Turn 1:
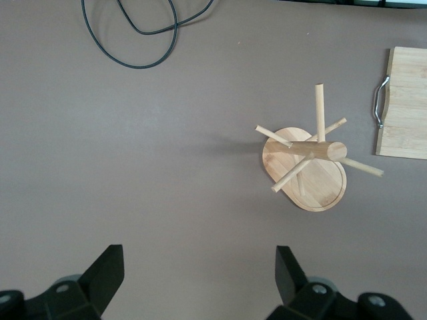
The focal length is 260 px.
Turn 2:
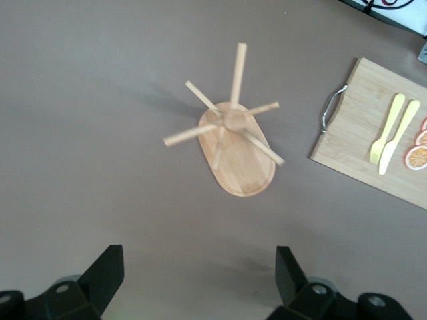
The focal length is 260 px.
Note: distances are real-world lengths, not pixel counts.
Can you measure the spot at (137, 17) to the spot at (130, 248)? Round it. roughly 20 inches
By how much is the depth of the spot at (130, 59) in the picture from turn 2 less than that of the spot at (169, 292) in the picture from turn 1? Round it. 3 inches
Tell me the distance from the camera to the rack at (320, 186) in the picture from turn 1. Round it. roughly 23 inches
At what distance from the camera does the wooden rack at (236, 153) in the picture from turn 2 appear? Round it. roughly 23 inches
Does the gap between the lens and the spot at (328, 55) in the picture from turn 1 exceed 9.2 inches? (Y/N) Y
